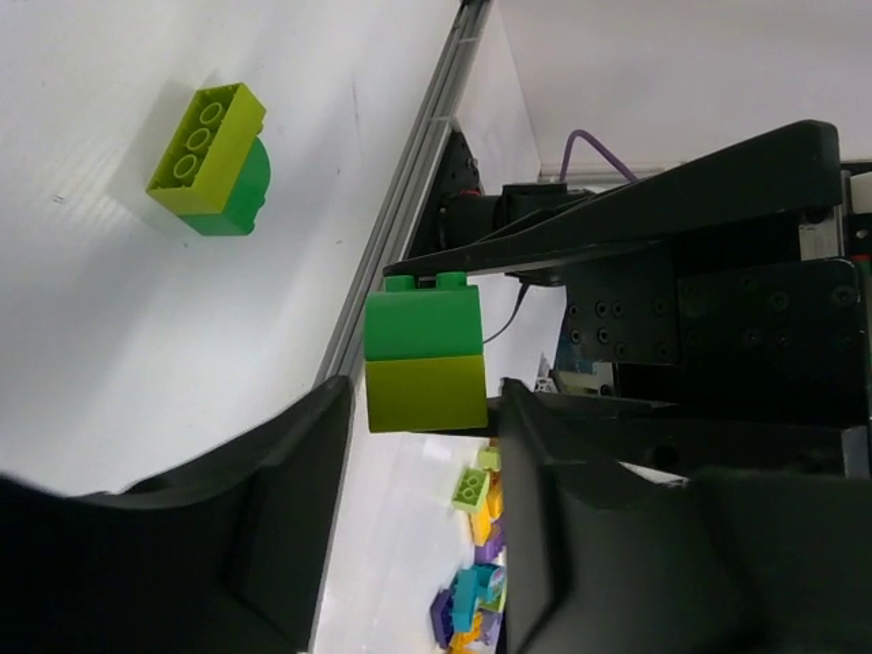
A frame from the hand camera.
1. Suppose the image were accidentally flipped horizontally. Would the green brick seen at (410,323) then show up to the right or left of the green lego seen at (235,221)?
left
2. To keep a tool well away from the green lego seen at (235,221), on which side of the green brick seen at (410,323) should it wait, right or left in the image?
right
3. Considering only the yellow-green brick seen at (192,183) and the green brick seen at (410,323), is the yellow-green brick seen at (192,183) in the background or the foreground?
the background
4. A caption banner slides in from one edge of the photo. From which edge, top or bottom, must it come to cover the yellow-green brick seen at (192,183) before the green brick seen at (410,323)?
top
